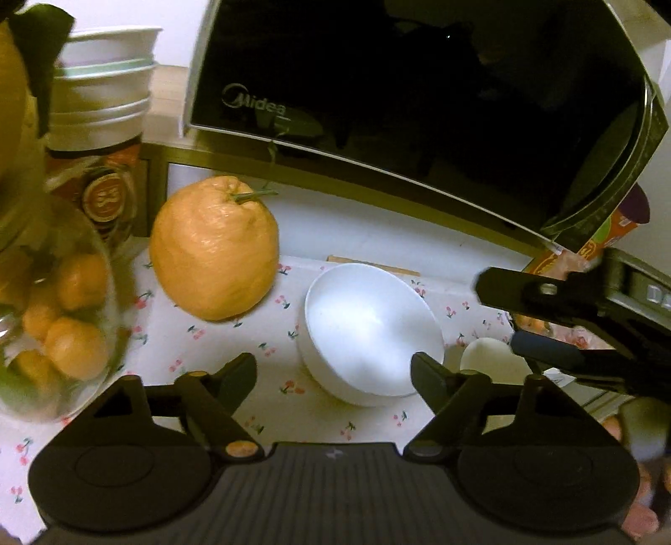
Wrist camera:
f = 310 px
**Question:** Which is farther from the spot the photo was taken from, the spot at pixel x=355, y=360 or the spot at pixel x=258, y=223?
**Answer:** The spot at pixel x=355, y=360.

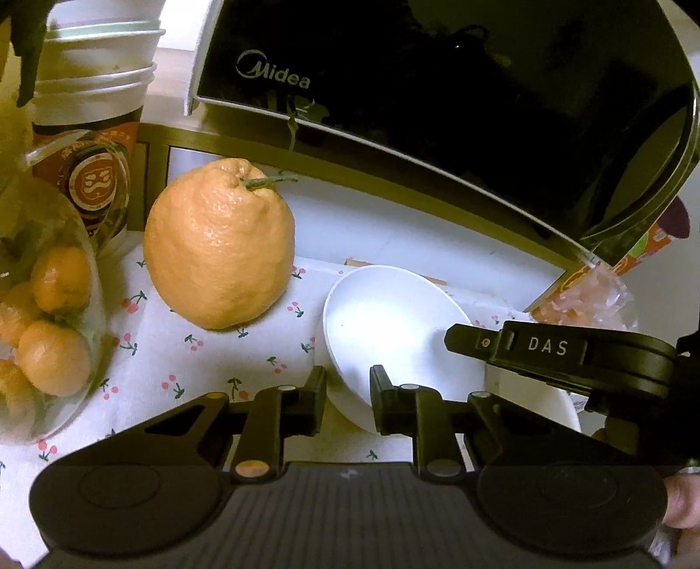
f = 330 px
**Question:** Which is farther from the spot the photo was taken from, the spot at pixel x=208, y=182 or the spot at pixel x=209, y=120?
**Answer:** The spot at pixel x=209, y=120.

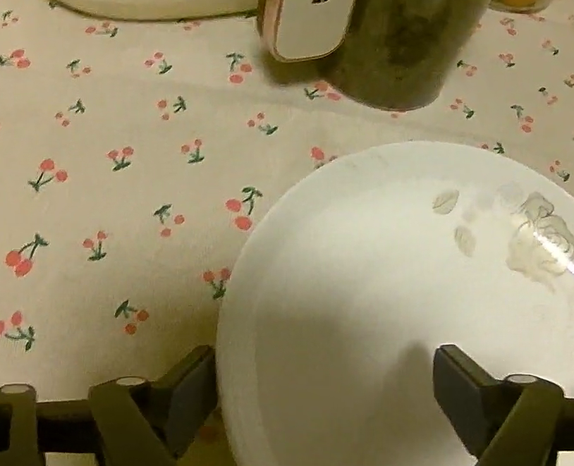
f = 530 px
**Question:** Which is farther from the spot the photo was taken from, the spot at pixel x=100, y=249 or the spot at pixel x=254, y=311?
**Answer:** The spot at pixel x=100, y=249.

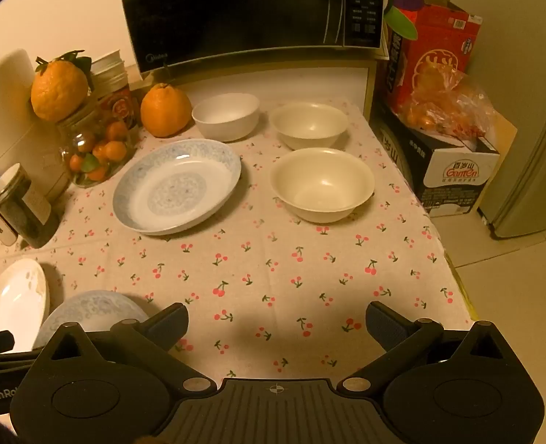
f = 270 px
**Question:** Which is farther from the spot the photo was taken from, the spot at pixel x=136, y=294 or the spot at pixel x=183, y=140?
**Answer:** The spot at pixel x=183, y=140.

